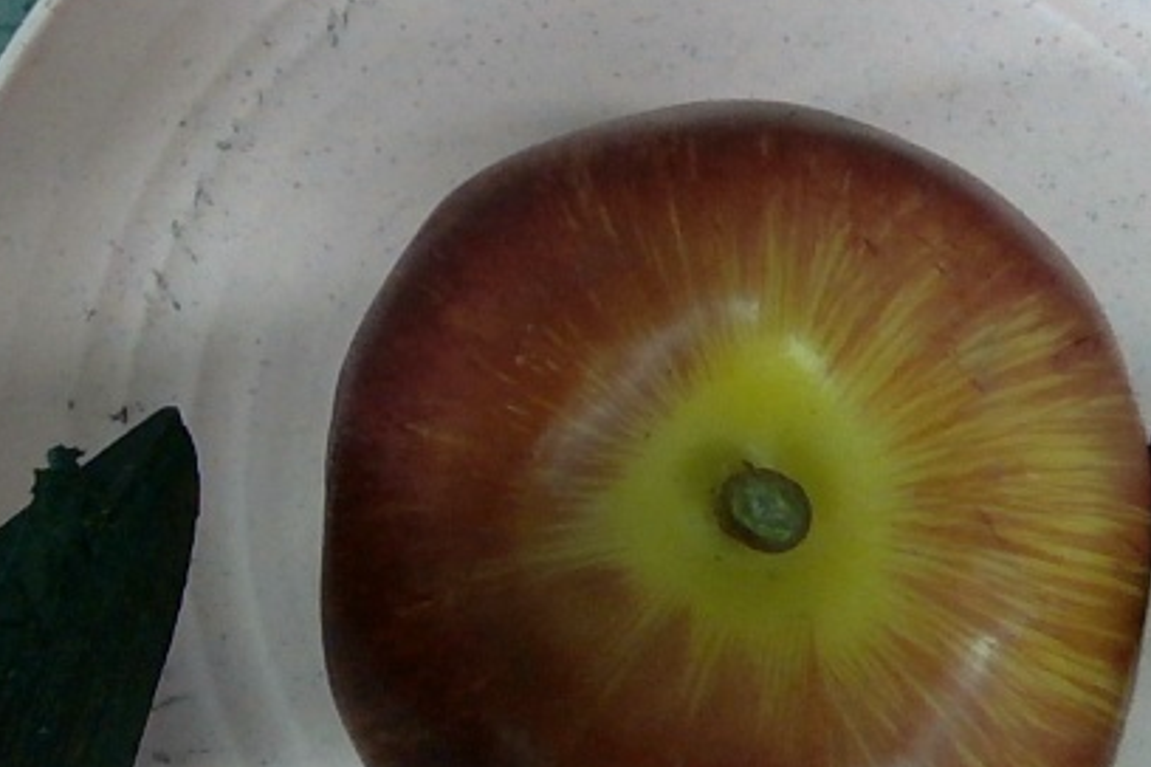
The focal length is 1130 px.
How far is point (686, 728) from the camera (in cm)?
8.1
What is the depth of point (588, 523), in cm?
8.5
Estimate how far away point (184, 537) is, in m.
0.096
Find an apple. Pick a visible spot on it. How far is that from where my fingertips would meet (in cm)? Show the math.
Where the fingertips would meet: pixel (664, 456), depth ≈ 10.2 cm
Apple: pixel (737, 551), depth ≈ 8.4 cm
Forward = object depth - fingertip depth = 8.4 - 10.2 = -1.8 cm
Right of the fingertips ≈ 0.4 cm
Down from the fingertips ≈ 0.4 cm
Distance = √(forward² + right² + down²) = √((-1.8)² + 0.4² + 0.4²) = 1.9 cm
